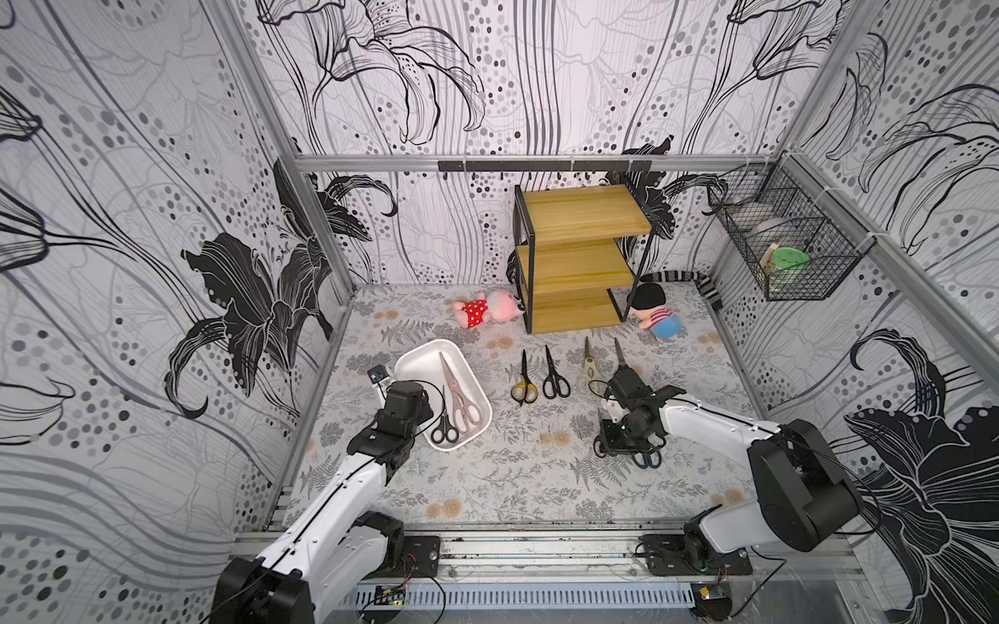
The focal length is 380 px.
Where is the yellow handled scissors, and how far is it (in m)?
(526, 392), 0.980 m
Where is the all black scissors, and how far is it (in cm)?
(555, 384), 100.3 cm
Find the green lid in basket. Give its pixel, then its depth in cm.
(782, 258), 81.2 cm
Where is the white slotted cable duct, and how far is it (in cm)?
(455, 595), 71.9 cm
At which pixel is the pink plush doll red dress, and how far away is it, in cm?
(499, 305), 109.6 cm
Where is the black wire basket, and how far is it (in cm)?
(802, 239), 90.1 cm
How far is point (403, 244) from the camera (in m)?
1.16
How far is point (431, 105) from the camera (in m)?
0.85
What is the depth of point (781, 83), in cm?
82.5
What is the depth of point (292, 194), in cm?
96.4
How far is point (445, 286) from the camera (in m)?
1.26
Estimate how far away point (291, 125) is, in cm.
87.7
